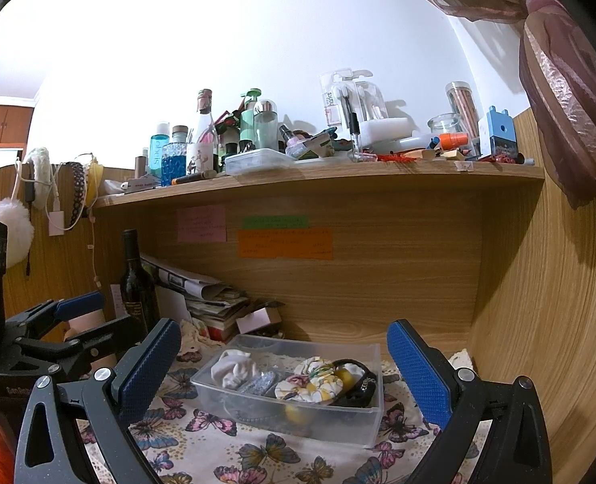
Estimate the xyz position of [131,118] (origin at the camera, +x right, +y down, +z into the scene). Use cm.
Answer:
(-53.8, -42.0, 60.9)

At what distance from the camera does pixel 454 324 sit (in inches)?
16.93

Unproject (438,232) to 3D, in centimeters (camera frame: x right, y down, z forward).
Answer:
(27.2, -2.1, 42.5)

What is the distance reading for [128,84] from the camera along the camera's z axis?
60.4cm

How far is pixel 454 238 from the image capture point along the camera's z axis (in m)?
0.417

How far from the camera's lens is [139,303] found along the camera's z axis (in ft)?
1.208

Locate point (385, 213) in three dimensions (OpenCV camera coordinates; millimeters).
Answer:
(167, -55, 451)

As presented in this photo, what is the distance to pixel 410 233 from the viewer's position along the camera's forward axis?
1.452 feet

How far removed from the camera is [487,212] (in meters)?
0.371

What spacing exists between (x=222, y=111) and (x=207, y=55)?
0.221 meters

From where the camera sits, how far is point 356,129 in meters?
0.258

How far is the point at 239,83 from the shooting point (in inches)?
20.05

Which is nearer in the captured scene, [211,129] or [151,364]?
[151,364]

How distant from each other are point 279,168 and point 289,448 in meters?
0.342

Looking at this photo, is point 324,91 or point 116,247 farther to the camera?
point 116,247

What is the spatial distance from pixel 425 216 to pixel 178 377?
0.551 meters

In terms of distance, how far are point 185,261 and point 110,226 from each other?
0.708 ft

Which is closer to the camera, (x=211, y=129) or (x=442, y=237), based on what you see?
(x=211, y=129)

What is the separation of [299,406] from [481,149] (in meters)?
0.446

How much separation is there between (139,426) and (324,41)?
2.692 feet

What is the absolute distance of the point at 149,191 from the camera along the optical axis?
0.328 m

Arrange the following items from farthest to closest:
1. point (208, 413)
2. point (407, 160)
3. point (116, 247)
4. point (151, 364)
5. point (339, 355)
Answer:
point (116, 247) > point (339, 355) > point (208, 413) > point (407, 160) > point (151, 364)

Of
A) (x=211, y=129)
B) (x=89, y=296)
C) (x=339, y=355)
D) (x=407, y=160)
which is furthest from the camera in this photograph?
(x=339, y=355)
